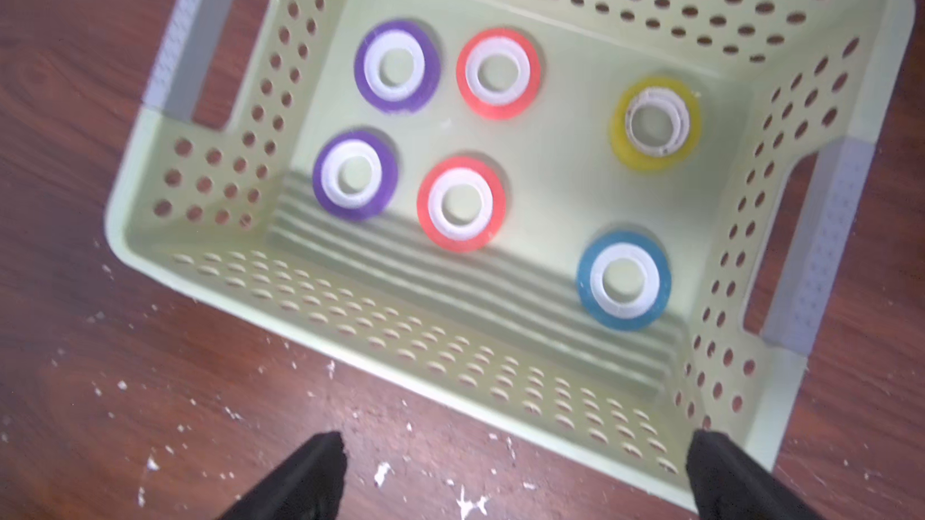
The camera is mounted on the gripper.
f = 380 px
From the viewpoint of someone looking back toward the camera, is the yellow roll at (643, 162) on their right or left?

left

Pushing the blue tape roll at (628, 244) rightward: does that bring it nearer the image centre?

no

